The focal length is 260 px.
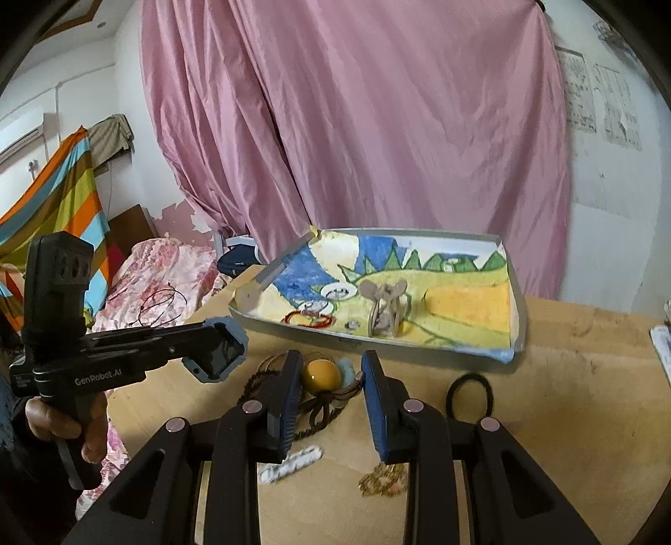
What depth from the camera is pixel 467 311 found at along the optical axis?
27.2 centimetres

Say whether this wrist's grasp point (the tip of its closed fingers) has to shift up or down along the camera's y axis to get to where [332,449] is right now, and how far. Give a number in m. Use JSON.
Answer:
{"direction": "down", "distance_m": 0.092}

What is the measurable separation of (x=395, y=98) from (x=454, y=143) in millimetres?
222

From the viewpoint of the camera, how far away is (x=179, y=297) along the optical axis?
1.095 meters

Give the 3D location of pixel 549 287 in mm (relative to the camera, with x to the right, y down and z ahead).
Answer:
(738, -16, 640)

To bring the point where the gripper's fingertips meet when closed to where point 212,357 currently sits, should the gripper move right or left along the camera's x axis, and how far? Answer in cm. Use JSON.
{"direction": "left", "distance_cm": 9.1}

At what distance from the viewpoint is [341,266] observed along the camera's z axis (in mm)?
425

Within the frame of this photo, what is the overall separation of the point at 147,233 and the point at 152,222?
12.3 cm

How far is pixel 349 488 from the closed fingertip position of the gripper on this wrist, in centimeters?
11.4

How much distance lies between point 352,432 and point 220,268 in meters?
0.944

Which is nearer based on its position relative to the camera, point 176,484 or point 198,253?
point 176,484

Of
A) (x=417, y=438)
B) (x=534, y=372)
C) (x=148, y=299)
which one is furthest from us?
(x=148, y=299)

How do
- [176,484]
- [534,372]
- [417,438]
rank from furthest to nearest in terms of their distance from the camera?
[534,372] → [417,438] → [176,484]

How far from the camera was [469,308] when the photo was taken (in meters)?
0.275

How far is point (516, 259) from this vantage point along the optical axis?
691 millimetres

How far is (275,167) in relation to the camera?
789mm

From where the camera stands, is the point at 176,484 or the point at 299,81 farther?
the point at 299,81

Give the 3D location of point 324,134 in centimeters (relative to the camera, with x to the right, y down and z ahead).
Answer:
(-2.4, -53.4, 75.7)

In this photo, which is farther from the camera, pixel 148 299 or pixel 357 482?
pixel 148 299

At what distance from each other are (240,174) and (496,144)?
0.815 meters

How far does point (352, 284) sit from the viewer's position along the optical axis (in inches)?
14.55

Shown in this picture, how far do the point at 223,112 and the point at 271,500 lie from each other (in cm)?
107.1

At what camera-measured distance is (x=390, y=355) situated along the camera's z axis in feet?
0.785

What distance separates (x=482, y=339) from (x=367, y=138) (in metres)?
0.754

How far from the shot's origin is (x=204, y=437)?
67 mm

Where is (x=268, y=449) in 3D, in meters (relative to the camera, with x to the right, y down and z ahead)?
(-0.019, 0.047, 0.065)

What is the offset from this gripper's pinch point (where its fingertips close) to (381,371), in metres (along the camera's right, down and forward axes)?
(0.020, -0.003, -0.026)
